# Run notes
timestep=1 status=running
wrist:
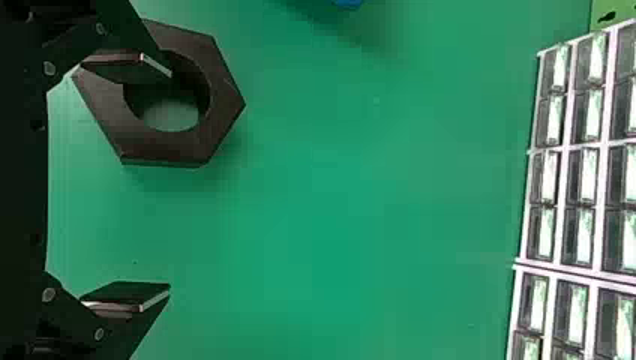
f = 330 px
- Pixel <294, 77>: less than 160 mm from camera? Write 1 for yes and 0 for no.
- 0
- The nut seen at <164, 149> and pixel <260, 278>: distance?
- Roughly 130 mm in a straight line.
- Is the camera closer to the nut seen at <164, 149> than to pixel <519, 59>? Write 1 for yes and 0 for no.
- 1
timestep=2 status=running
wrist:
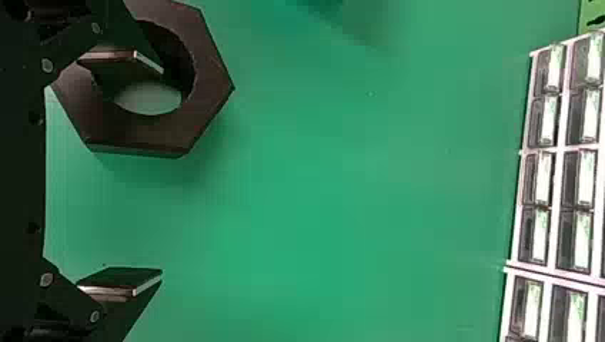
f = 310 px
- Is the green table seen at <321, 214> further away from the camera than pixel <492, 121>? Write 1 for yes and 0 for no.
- 0
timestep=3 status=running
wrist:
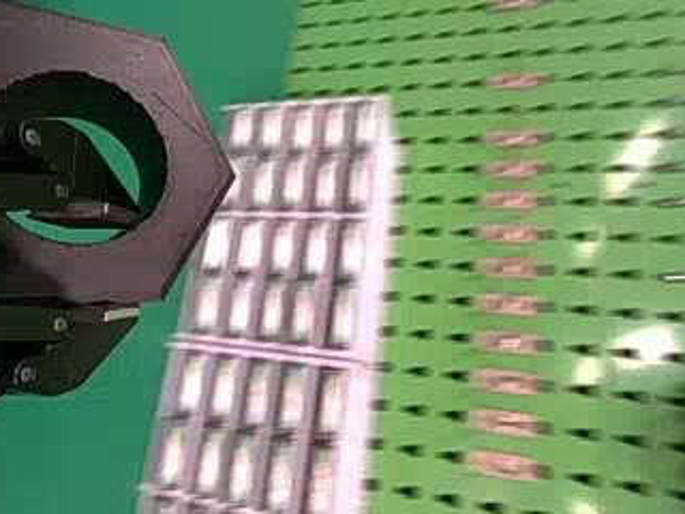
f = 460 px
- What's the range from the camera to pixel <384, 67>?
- About 785 mm from the camera.
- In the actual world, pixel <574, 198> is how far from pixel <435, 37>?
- Straight line: 353 mm.
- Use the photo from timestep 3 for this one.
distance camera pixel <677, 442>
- About 525 mm.
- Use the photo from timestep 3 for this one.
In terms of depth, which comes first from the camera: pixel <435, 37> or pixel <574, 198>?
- Going with pixel <574, 198>.
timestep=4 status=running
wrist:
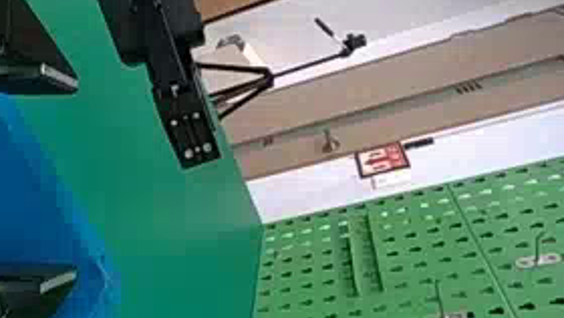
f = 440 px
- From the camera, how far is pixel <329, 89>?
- Pixel <329, 89> sits about 2321 mm away.
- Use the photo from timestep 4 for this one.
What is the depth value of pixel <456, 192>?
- 1087 mm, roughly.
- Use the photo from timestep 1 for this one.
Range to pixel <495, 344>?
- Depth: 432 mm.
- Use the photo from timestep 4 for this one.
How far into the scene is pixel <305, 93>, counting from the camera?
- About 2385 mm from the camera.
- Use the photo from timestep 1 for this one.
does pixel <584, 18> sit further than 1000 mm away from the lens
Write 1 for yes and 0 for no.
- 0
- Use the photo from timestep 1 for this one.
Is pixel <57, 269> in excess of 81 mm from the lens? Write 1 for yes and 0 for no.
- 1
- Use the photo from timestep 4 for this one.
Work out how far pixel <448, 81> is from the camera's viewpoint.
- About 1981 mm from the camera.
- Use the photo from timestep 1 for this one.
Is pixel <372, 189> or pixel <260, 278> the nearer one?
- The nearer one is pixel <260, 278>.
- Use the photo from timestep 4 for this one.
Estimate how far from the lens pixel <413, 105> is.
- Roughly 1887 mm from the viewpoint.
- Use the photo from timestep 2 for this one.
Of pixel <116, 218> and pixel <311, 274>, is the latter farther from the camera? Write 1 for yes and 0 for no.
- 1
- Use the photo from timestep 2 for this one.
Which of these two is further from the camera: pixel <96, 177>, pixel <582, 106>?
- Probably pixel <582, 106>.
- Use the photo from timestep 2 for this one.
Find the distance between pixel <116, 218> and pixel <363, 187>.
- It comes to 201 mm.
